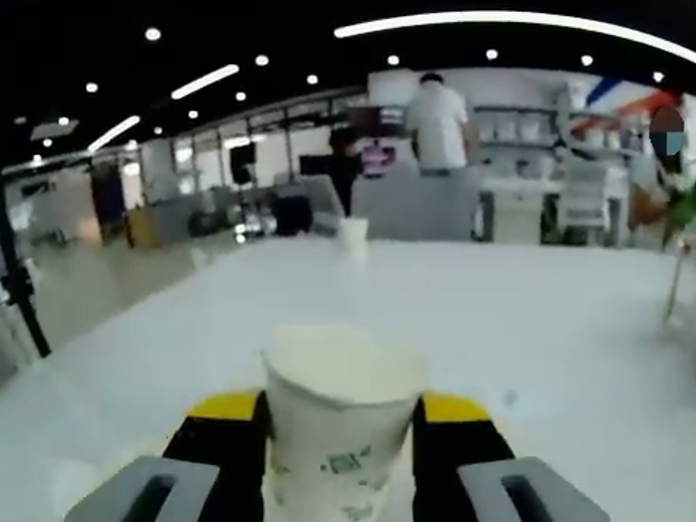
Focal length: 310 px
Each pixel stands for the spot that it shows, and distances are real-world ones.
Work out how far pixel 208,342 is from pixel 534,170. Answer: Straight line: 486.6cm.
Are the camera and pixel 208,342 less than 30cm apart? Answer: no
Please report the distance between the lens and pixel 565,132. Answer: That's 352.7cm.
